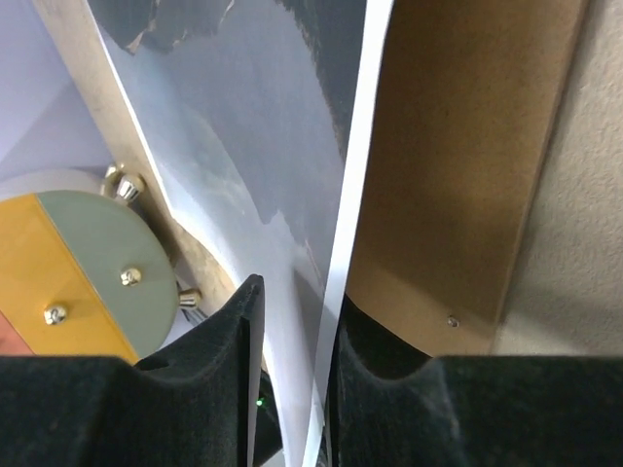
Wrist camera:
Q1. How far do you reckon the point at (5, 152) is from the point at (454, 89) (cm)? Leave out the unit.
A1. 55.7

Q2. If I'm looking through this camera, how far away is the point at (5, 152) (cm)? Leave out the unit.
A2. 48.5

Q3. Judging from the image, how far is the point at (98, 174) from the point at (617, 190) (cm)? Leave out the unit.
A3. 57.9

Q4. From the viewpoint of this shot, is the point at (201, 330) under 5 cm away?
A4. Nope.

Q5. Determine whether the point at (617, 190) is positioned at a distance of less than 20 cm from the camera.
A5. Yep.

